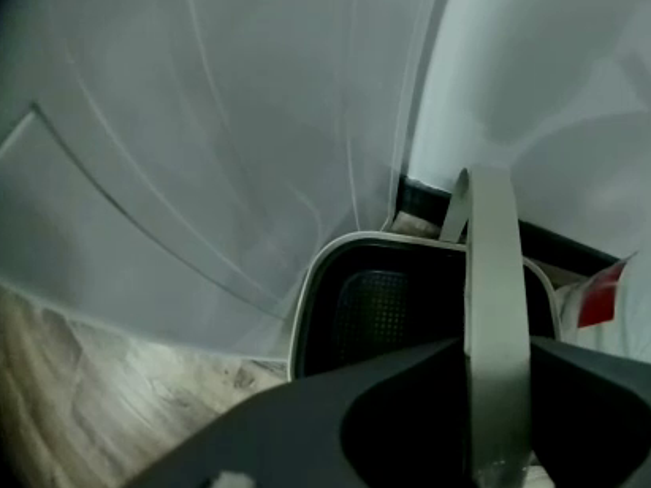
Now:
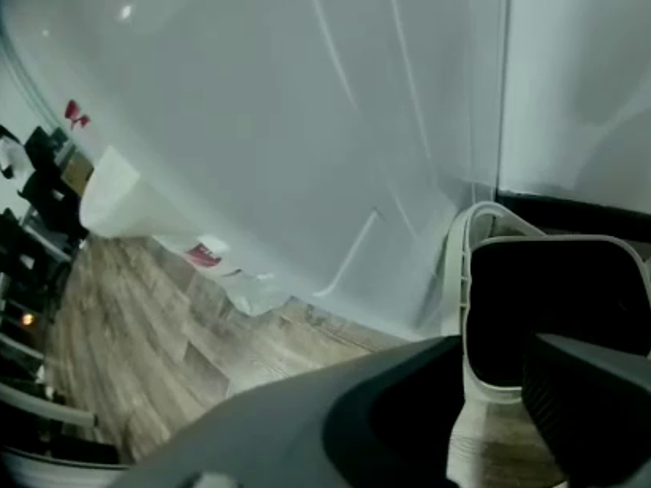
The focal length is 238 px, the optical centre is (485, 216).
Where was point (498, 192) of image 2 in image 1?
[404, 181]
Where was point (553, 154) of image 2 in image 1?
[474, 150]
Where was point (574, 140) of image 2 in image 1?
[500, 137]
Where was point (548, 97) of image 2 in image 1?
[480, 77]
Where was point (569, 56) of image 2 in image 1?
[516, 31]
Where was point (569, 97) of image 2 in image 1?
[504, 83]
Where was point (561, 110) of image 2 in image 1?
[492, 96]
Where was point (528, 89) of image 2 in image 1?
[458, 61]
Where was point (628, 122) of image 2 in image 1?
[565, 130]
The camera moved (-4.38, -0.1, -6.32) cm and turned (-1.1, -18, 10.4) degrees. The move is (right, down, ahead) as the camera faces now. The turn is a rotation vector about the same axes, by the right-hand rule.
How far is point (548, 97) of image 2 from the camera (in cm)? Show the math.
Match in image 1: (480, 77)
Lens distortion: too large to triangulate
Estimated depth ≈ 29.4 cm
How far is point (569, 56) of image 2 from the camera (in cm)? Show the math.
Match in image 1: (516, 31)
Lens distortion: too large to triangulate
Estimated depth ≈ 24.3 cm
